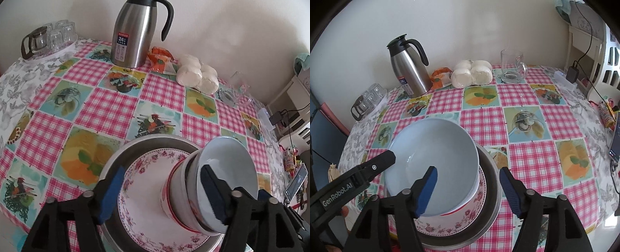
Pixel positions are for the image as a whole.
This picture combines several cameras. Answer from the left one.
The camera sees the steel thermos jug seen at (137, 27) at a depth of 31 centimetres.
The range from the camera to the metal basin seen at (114, 156) is 19 centimetres.
The red-rimmed bowl seen at (164, 196) has a depth from the camera of 15 centimetres.
The camera is separated from the floral plate seen at (144, 201) by 19 centimetres.
Judging by eye, the spot at pixel (151, 76) is 41 centimetres from the camera.
The orange packet seen at (159, 60) and the spot at pixel (110, 168) differ in depth, and the closer of them is the spot at pixel (110, 168).
The camera is separated from the pale blue bowl seen at (229, 168) by 15 centimetres.
